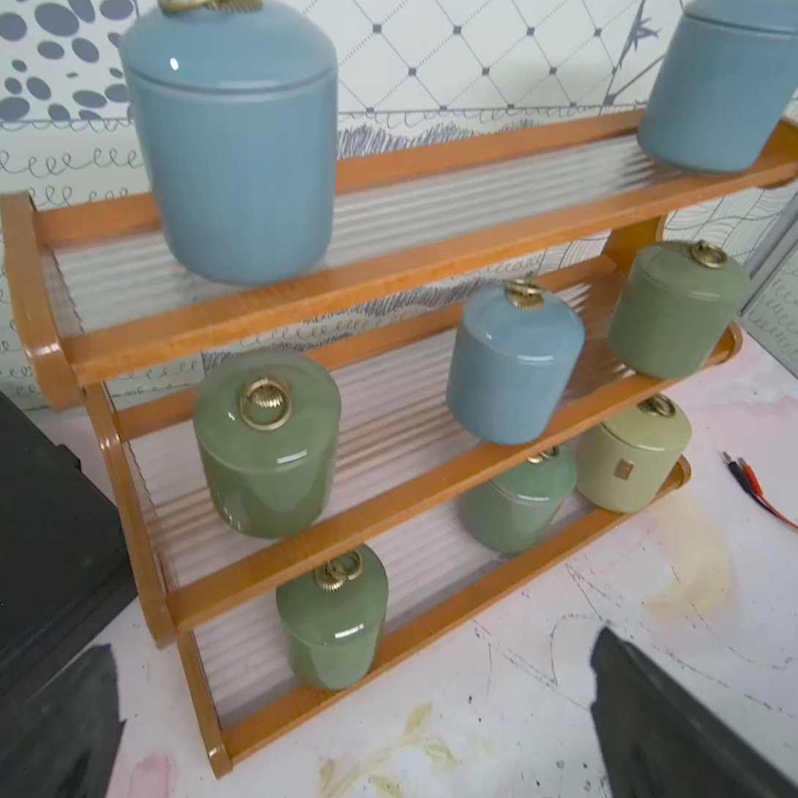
Which side would I find the light blue tea canister located at (230, 63) on relative to my fingers, left or right? Tell me briefly. Easy: left.
Lateral shift needed to align the end effector with the bottom-tier sage green canister located at (332, 605)? Tell me briefly. Looks like 17 millimetres to the left.
What vertical jog, in the gripper's own frame, puts the fingertips in line with the light blue tea canister located at (230, 63)? Tell me briefly. 105 millimetres up in the wrist view.
Would the bottom-tier sage green canister located at (332, 605) remain out ahead of the end effector after it moves 100 millimetres forward? Return a boolean. true
